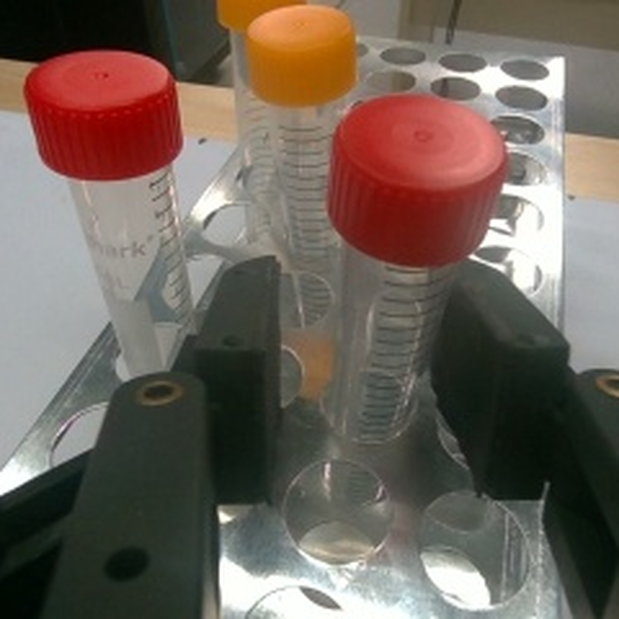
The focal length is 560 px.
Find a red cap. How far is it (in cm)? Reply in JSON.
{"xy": [99, 94], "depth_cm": 7.6}
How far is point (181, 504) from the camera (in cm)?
5.4
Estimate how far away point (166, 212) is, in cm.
9.1
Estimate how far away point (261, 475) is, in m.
0.081
